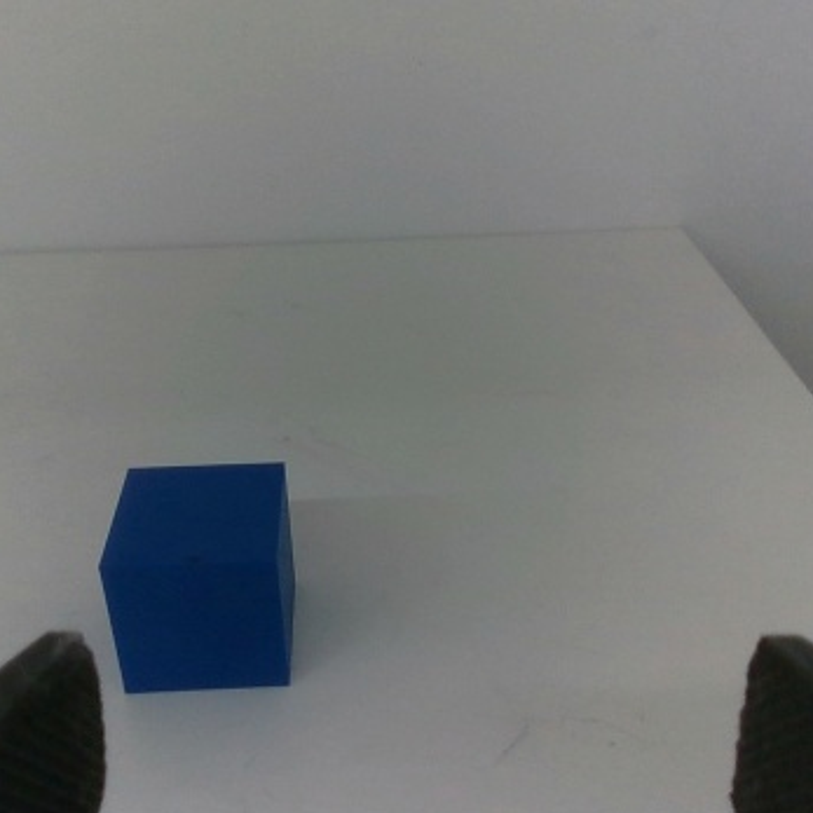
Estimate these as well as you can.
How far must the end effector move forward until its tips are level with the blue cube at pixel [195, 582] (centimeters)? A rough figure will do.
Approx. 16 centimeters.

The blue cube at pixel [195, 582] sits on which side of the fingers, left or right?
Easy: left.

